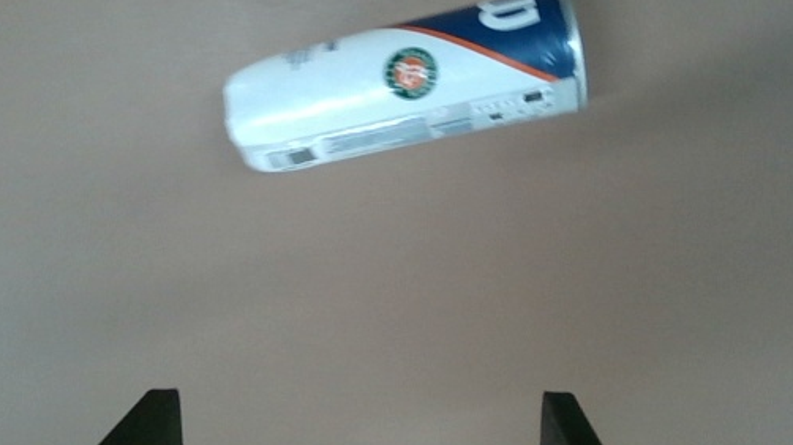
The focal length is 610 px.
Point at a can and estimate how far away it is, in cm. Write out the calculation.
Pixel: (492, 63)
Edge pixels: (226, 120), (580, 44)
Size in the image = sqrt((580 - 226)^2 + (120 - 44)^2) = 362 px
Physical size: about 20.8 cm
Depth = focal length * physical size / size in the image = 610 * 20.8 / 362 = 35.0 cm
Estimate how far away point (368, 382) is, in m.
0.50
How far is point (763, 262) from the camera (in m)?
0.43
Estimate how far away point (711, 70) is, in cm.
39.1
